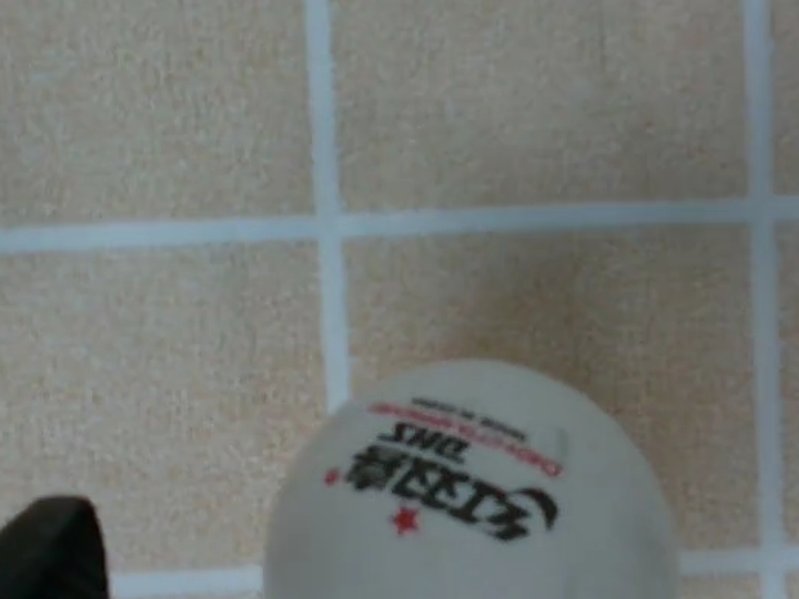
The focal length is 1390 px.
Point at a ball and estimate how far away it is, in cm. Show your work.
Position in the image: (467, 576)
Edges: (265, 559), (678, 559)
Apparent size = 678 - 265 = 413 px
True size: about 3.7 cm
Depth = focal length * true size / apparent size = 1390 * 3.7 / 413 = 12.5 cm
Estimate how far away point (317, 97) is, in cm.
15.2
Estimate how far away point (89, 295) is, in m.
0.153
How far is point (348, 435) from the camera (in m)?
0.126
